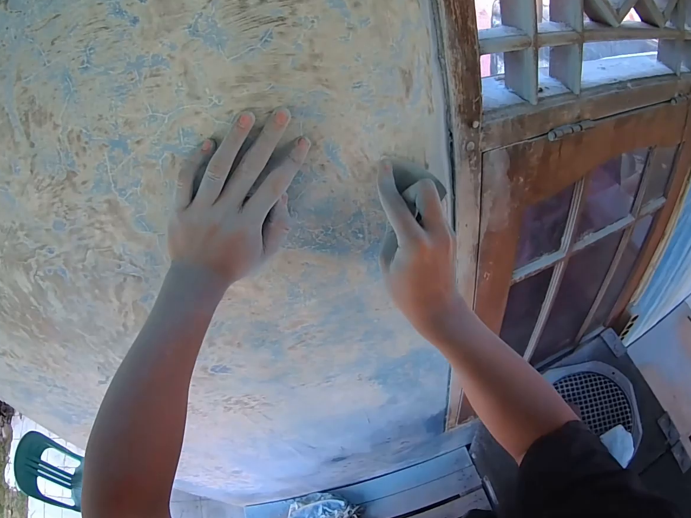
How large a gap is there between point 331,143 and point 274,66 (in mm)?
88

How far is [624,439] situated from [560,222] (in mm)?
586

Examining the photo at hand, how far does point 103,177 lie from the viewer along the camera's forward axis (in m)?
0.269

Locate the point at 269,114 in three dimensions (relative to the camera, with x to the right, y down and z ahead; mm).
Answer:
(-62, -118, 275)

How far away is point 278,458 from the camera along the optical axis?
34.12 inches

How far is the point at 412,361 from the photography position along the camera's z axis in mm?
632

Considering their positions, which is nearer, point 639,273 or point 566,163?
point 566,163

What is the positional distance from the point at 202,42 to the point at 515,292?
0.619 meters

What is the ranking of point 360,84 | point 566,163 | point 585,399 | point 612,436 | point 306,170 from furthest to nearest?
point 585,399 → point 612,436 → point 566,163 → point 306,170 → point 360,84

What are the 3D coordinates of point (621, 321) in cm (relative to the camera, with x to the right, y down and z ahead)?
(87.1, 21.7, 89.2)

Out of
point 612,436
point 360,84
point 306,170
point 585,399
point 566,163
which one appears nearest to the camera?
point 360,84

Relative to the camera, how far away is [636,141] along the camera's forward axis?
40.2cm

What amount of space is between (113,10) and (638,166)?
2.798 ft

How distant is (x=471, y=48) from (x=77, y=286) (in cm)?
49.5

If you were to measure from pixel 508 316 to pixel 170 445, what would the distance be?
2.064 feet

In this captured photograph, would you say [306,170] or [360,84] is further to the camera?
[306,170]

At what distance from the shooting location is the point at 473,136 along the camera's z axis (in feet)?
1.129

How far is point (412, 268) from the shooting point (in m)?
0.322

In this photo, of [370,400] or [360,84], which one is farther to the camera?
[370,400]

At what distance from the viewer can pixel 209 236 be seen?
0.977 ft

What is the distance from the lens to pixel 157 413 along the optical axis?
0.253m

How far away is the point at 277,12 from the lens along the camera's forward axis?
22.0 cm

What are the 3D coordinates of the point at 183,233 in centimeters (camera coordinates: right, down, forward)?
(-14.2, -2.1, 29.7)
